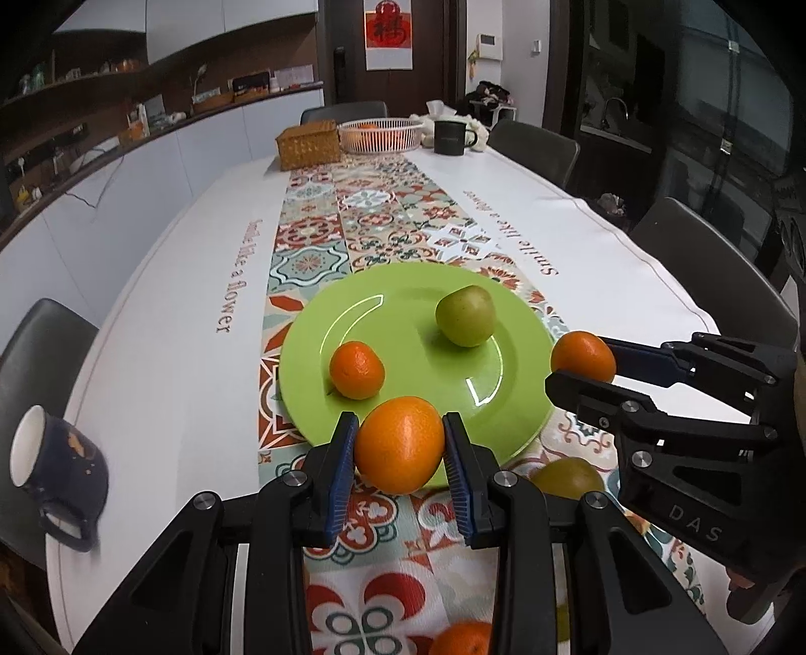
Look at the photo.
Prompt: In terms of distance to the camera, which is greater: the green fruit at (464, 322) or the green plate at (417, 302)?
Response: the green plate

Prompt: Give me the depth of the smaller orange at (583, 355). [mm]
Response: 126 mm

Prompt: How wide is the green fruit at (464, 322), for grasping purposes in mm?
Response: 46 mm

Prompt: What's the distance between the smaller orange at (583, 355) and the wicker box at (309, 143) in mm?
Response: 779 mm

